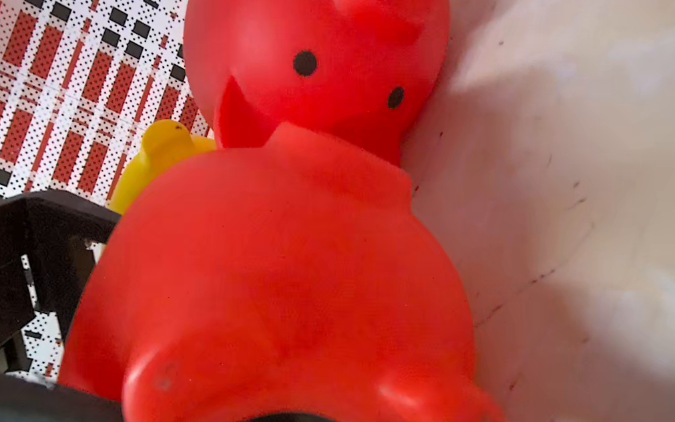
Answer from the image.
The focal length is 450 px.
Query: The point at (x=613, y=15) — depth? Use a full sentence.
Result: The z-distance from the camera to the point at (x=613, y=15) is 137 millimetres.
Query: The point at (x=268, y=33) — depth? Use a full sentence.
Result: The z-distance from the camera to the point at (x=268, y=33) is 159 millimetres.
Query: The point at (x=346, y=218) — depth? Use a full sentence.
Result: The z-distance from the camera to the point at (x=346, y=218) is 99 millimetres.
